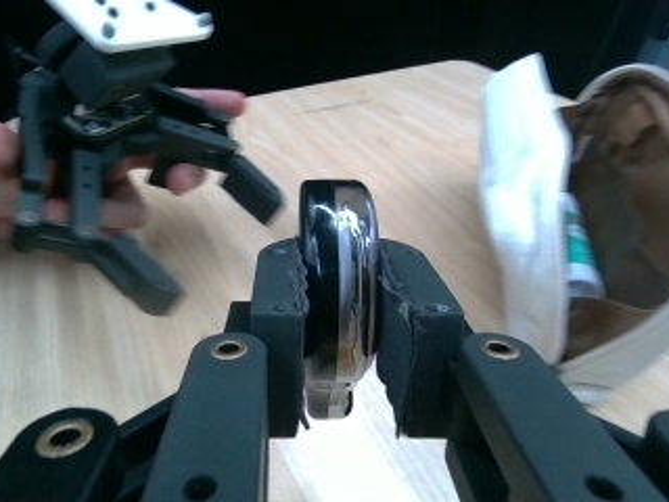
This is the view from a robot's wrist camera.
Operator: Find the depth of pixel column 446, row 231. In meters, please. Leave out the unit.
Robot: 0.327
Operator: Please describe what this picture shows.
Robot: A dark gripper holds a glossy, rounded object above a light wooden table, with a second gripper near a hand on the left and an open bag containing a white and green item on the right.
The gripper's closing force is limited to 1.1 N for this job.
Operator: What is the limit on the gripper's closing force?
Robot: 1.1 N
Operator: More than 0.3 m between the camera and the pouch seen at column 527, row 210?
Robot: no
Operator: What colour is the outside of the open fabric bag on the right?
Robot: The outside of the bag is white or off-white.
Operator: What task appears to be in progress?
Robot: Possibly packing items into a bag
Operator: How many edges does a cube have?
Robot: A cube has twelve edges.
